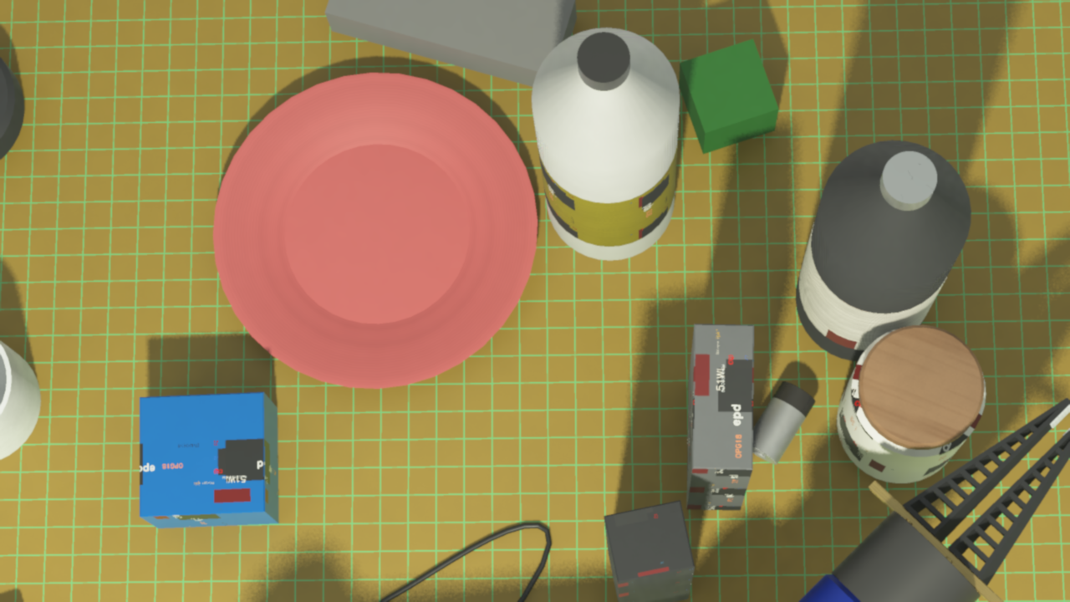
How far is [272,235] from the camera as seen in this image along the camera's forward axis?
1671mm

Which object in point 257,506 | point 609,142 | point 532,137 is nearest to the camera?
point 609,142

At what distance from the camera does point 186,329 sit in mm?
1666

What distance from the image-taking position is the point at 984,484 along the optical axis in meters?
1.435

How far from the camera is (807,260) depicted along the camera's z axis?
1531mm

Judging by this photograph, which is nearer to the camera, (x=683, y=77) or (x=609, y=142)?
(x=609, y=142)

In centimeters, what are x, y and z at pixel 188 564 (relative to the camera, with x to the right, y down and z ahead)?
(-23.2, 17.7, 163.2)

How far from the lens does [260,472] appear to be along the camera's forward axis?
1.579m

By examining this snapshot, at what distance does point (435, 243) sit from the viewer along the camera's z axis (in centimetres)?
166.8

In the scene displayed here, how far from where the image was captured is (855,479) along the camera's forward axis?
1625 millimetres

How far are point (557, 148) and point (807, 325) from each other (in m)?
0.277

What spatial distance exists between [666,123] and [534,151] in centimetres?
26.0

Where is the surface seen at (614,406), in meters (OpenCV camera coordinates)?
(0.054, 0.071, 1.642)

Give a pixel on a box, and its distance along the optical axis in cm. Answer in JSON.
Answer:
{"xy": [650, 553], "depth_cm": 142.0}

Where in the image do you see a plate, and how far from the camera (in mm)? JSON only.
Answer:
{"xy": [374, 230], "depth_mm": 1672}

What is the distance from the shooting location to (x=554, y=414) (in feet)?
5.390

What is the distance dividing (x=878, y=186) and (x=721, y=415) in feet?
0.573

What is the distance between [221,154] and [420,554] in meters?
0.313

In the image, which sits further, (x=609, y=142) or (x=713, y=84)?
(x=713, y=84)
